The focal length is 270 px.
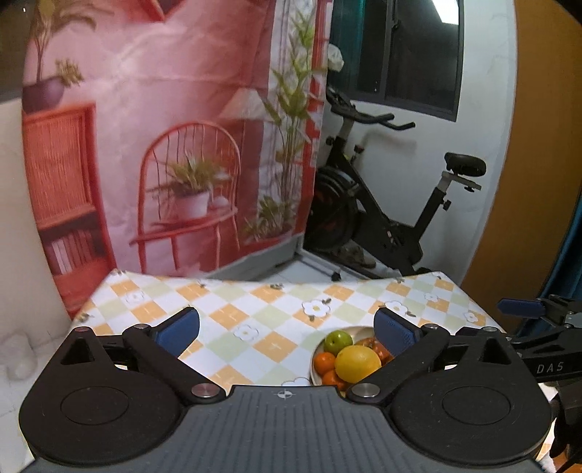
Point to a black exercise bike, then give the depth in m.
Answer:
[388, 238], 1.273 m

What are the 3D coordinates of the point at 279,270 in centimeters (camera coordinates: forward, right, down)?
(153.2, -3.1, 13.7)

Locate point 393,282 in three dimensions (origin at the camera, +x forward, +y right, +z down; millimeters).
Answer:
(639, 269, 92)

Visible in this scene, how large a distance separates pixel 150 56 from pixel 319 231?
1.251m

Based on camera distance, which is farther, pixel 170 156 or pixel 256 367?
pixel 170 156

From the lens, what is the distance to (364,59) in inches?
56.89

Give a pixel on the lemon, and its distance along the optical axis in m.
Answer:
[357,363], 0.322 m

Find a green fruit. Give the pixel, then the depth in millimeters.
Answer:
(338, 341), 397 millimeters

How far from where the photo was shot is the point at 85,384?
2.01 inches

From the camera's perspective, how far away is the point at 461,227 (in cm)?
128.7

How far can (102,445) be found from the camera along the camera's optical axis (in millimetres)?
34

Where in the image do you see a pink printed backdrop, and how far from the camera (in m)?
[175,146], 0.751 m

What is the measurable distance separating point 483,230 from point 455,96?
85.6cm

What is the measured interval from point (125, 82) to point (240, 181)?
58.7 centimetres

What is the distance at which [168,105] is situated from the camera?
67.3 centimetres

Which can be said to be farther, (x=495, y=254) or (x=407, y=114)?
(x=407, y=114)

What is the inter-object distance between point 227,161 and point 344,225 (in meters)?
0.773

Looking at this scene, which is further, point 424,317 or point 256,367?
point 424,317

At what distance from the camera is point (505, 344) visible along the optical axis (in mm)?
65

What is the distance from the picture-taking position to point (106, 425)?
40 millimetres

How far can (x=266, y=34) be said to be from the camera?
31.40 inches
